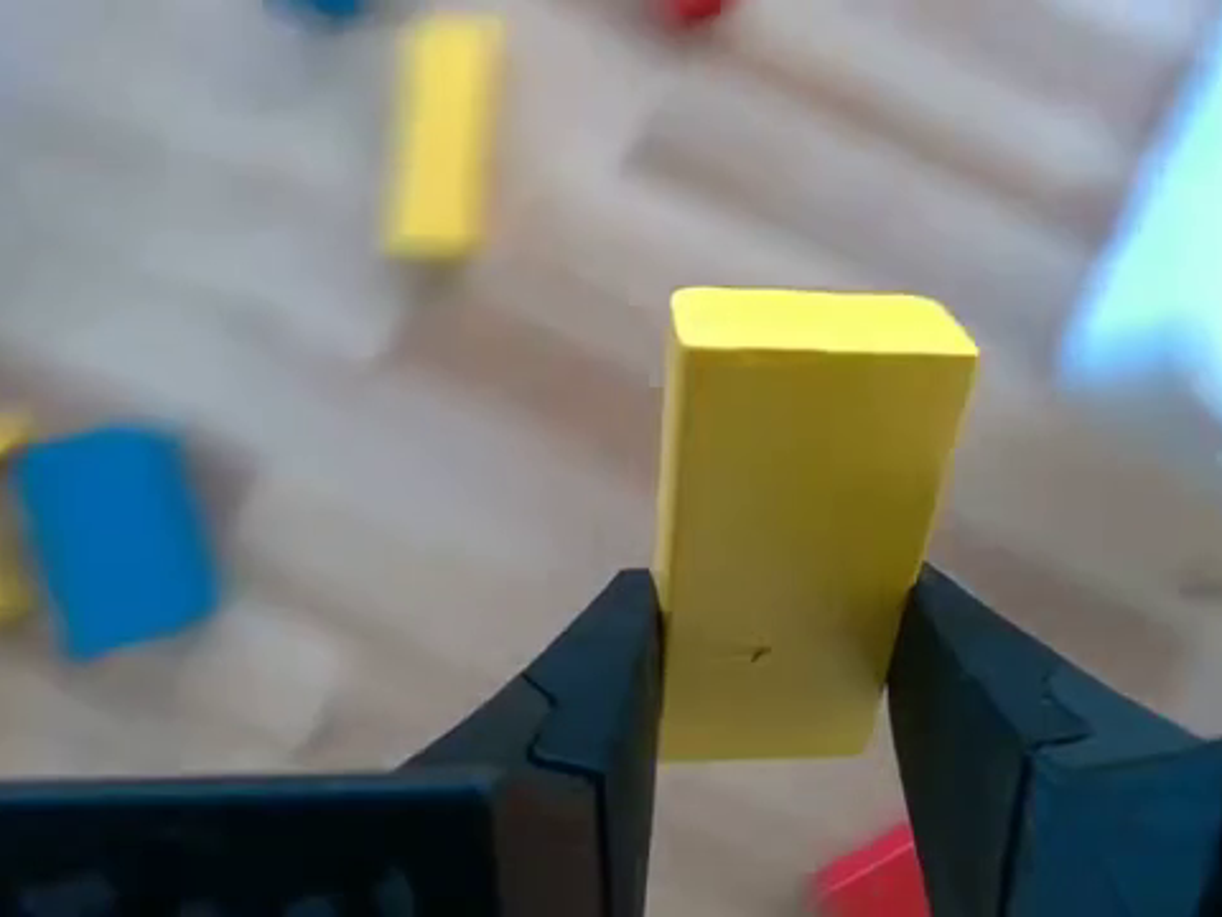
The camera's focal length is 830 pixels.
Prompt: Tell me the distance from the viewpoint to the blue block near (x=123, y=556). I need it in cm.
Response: approximately 23.8 centimetres

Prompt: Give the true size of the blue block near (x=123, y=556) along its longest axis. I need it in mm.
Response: approximately 62 millimetres

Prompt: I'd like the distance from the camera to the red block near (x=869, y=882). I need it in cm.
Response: approximately 26.8 centimetres

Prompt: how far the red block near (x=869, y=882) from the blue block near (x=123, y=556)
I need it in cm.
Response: approximately 25.2 centimetres

